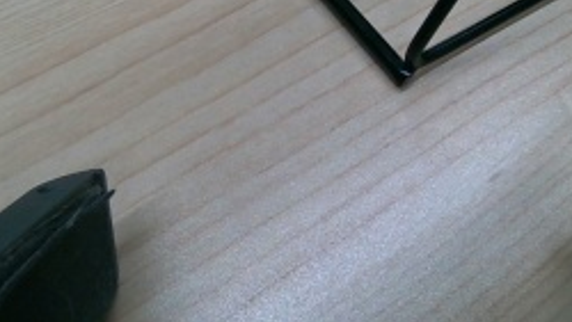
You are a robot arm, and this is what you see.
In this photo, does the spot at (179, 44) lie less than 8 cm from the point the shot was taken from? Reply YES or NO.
NO
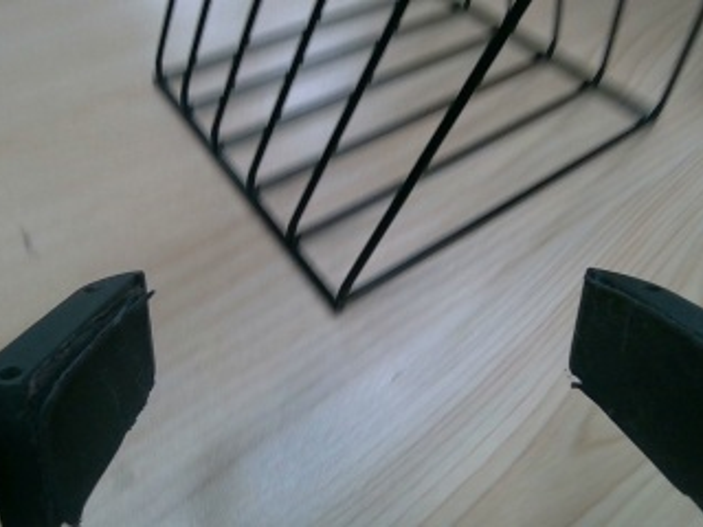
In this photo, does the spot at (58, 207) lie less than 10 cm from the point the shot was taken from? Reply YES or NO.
NO
